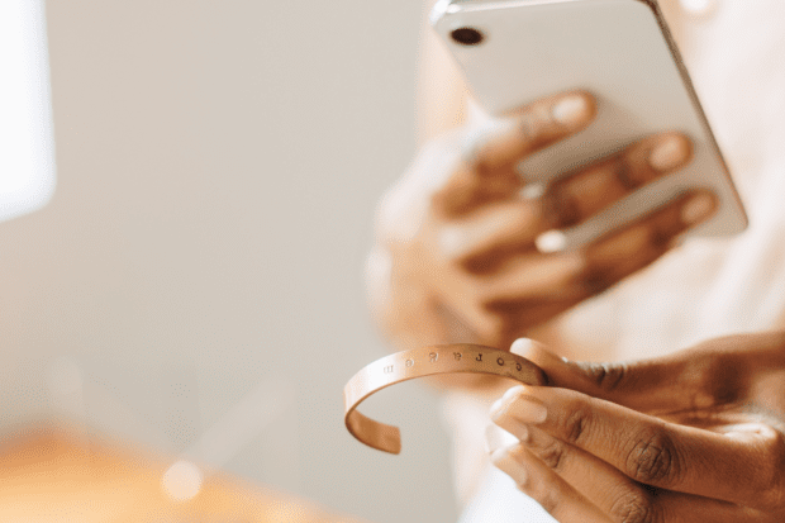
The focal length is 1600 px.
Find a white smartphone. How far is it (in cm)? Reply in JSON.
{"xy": [599, 65], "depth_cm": 61.4}
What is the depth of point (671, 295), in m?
0.757
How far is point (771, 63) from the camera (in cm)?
70.6
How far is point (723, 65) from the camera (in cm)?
72.2
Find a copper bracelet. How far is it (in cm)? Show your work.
Position in the image: (426, 367)
Edges: (346, 407), (529, 360)
Size in the image = √((529 − 346)² + (407 − 360)²) = 189 px
Actual size ≈ 5.8 cm
Distance = focal length × actual size / size in the image = 1600 × 5.8 / 189 = 49.1 cm
